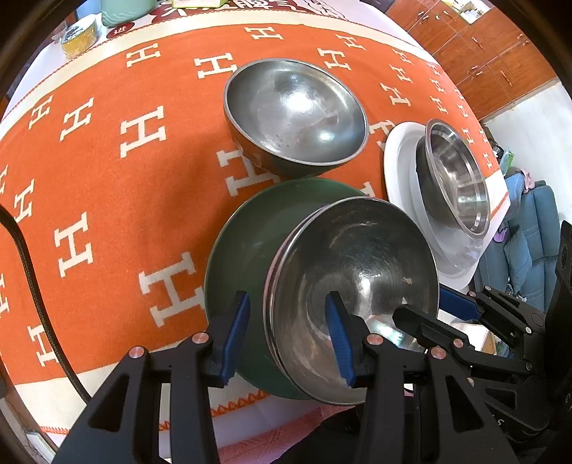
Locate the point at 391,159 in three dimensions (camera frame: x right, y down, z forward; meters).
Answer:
(0.112, -0.087, 0.200)

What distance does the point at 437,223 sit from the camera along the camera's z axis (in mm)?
215

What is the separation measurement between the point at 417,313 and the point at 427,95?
0.438m

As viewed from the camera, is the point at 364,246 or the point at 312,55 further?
the point at 312,55

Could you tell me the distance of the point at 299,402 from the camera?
159 millimetres

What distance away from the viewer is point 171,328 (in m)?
0.139

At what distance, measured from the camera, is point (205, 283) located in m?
0.134

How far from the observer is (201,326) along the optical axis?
0.146 meters

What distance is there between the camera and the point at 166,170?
0.503 ft

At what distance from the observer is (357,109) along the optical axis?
15.1 cm

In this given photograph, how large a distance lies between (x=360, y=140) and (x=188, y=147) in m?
0.139

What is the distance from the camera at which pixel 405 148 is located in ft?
0.691

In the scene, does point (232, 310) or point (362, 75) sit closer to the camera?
point (232, 310)

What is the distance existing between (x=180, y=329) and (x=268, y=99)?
187 millimetres

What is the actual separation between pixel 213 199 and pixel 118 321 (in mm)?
124

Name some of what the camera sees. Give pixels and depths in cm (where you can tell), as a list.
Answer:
- black cable (32, 278)
- orange cloth (107, 178): 13.7 cm
- steel bowl (358, 278): 15.4 cm
- green plate (243, 250): 15.1 cm
- steel basin (458, 178): 22.4 cm
- white plate (400, 161): 20.5 cm

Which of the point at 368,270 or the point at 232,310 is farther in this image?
the point at 368,270

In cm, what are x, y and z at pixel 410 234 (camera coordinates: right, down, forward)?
(8.4, -0.5, 13.0)
